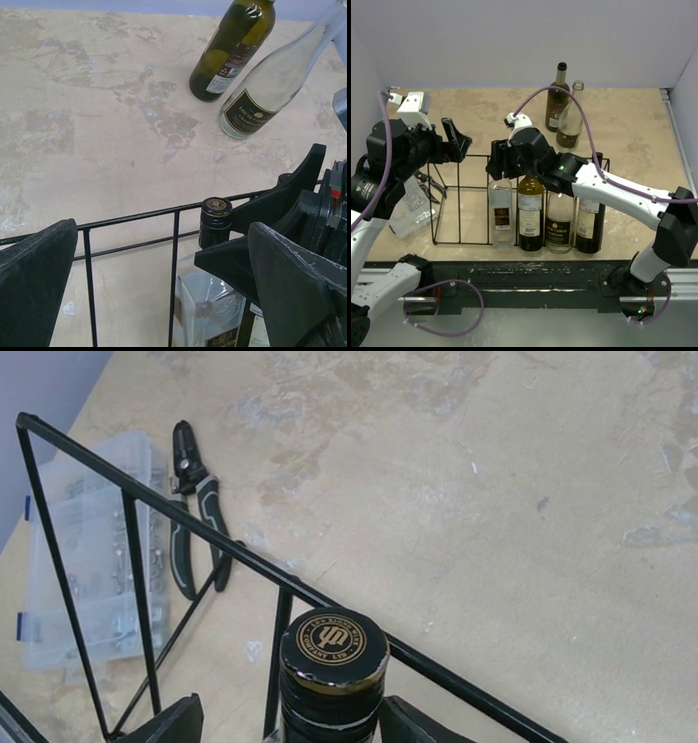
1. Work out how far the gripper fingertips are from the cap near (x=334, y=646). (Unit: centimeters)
3.0 centimetres
